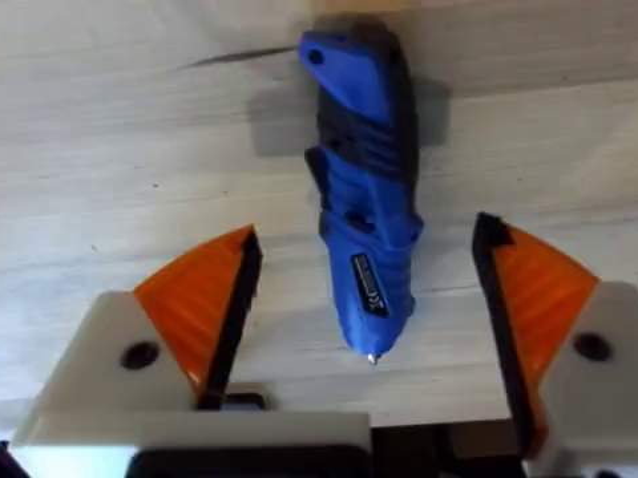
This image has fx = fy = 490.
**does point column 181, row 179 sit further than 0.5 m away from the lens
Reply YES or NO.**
NO

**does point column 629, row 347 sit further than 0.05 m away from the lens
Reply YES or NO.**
YES

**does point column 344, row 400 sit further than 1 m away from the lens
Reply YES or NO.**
NO

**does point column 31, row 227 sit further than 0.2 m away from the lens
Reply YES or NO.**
YES

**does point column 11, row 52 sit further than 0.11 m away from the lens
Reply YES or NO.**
YES

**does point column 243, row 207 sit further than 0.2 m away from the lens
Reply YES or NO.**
YES

